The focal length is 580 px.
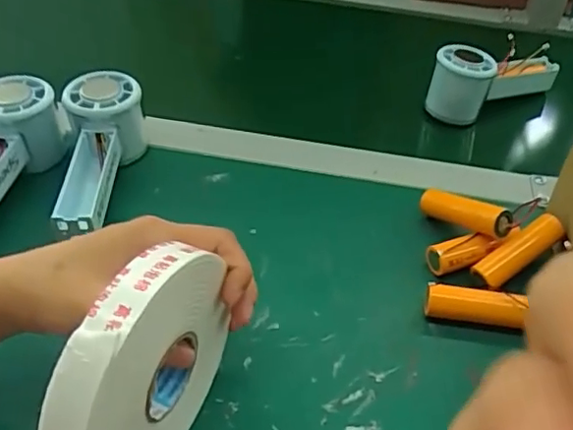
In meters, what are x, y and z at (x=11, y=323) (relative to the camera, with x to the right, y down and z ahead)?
(-0.133, 0.052, 0.294)

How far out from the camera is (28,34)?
3.292ft

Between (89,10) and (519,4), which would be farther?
(89,10)

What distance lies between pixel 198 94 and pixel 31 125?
0.606 m

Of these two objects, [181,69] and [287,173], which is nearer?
[287,173]

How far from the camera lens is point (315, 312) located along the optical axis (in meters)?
0.387

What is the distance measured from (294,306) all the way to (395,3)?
0.521 m

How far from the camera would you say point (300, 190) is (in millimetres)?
489

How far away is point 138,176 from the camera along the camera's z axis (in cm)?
49.8

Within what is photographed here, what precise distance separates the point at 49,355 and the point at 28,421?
0.122ft

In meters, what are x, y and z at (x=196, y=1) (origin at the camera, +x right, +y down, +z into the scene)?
(-0.129, -0.307, 0.835)

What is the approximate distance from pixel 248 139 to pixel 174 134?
68 millimetres

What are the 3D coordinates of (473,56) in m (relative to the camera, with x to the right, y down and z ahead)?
(0.178, -0.151, 0.534)

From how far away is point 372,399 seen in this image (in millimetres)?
344

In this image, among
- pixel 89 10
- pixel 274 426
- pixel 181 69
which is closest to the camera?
pixel 274 426

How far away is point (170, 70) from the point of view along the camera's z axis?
986 millimetres

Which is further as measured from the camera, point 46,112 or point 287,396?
point 46,112

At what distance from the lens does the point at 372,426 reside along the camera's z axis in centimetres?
33.2

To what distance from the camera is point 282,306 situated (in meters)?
0.389

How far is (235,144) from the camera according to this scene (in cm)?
52.3

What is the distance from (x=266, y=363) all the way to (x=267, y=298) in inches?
1.83

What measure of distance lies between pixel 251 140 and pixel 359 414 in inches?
10.82

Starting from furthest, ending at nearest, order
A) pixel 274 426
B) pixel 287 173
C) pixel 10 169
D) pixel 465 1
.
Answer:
pixel 465 1
pixel 287 173
pixel 10 169
pixel 274 426
